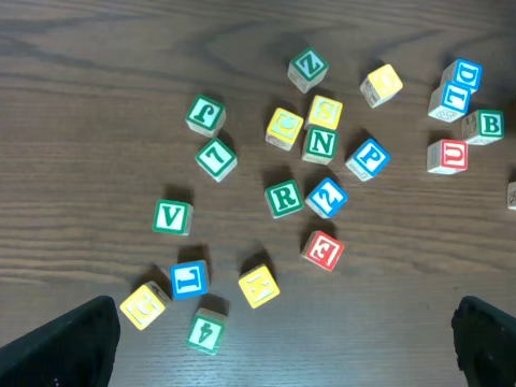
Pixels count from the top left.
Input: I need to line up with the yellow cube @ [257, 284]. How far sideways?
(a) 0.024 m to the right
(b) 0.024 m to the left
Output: (b)
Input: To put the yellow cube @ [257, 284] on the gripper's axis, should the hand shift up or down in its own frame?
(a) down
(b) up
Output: (a)
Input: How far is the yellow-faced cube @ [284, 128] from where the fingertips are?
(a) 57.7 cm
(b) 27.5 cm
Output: (b)
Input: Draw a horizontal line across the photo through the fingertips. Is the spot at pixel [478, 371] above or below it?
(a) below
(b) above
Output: (a)
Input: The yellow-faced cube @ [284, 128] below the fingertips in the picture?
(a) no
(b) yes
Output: (a)
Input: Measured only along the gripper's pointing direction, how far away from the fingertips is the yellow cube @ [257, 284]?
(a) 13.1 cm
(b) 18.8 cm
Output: (b)
